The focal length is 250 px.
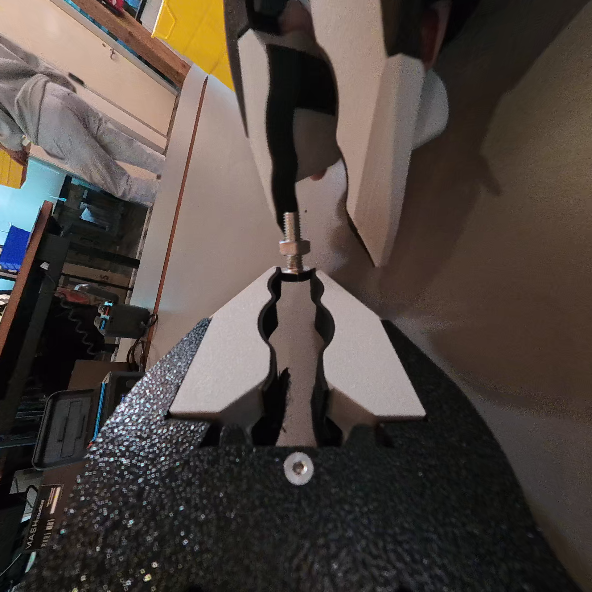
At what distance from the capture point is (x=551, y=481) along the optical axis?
0.075 meters

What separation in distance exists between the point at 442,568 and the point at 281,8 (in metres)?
0.176

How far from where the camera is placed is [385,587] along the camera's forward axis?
0.037m

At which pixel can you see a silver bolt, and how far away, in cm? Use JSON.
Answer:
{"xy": [292, 230], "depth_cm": 13.2}

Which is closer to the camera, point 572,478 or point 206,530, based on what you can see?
point 206,530

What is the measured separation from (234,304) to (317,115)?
0.368 ft

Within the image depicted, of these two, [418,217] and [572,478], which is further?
[418,217]

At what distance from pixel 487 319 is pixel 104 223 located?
14.169 feet

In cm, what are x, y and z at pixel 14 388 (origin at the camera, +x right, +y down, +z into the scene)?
(-124.1, 40.5, 109.4)

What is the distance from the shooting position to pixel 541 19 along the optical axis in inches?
4.13

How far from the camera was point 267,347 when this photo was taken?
82 millimetres

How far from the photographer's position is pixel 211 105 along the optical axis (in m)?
0.415

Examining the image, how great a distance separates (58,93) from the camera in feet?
4.509

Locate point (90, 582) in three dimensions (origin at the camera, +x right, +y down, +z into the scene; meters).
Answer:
(-0.031, 0.043, 0.037)

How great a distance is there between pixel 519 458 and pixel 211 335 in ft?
0.359

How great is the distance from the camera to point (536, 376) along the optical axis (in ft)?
0.270

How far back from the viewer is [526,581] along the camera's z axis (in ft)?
0.123

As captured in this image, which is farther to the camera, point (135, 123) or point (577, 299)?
point (135, 123)
